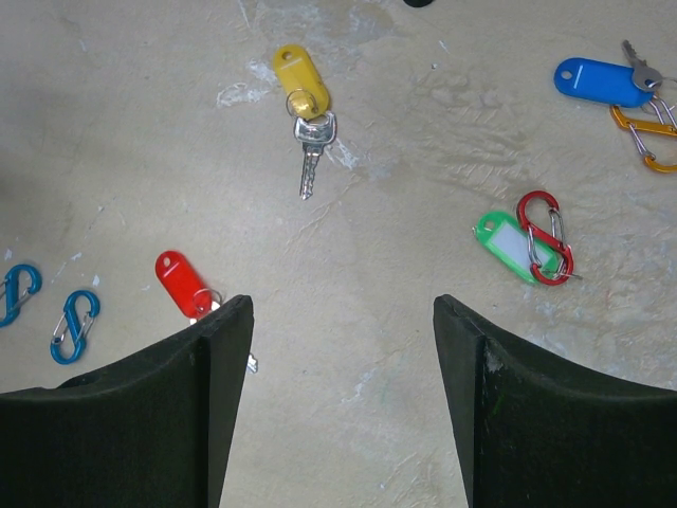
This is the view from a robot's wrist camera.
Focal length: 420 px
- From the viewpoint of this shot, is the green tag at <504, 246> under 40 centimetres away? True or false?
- True.
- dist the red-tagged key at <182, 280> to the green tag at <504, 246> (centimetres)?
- 19.3 centimetres.
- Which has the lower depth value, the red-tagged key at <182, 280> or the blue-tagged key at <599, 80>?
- The blue-tagged key.
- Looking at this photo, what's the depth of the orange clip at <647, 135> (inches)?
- 8.5 inches.
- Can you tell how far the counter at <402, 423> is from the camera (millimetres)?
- 241 millimetres.
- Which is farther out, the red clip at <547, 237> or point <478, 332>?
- The red clip at <547, 237>.
